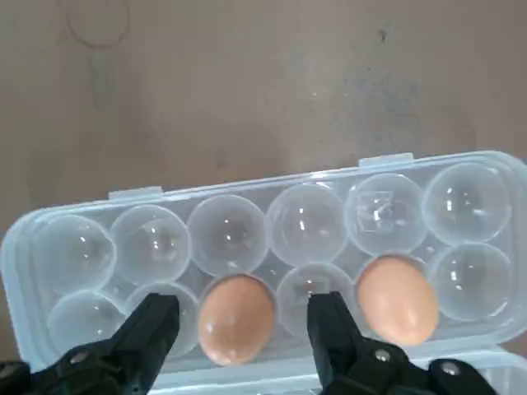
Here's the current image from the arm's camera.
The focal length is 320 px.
A gripper closing on the egg at pixel column 236, row 313 needs an opening of about 44 millimetres.
By my estimate, the egg at pixel column 236, row 313 is 176 millimetres from the camera.
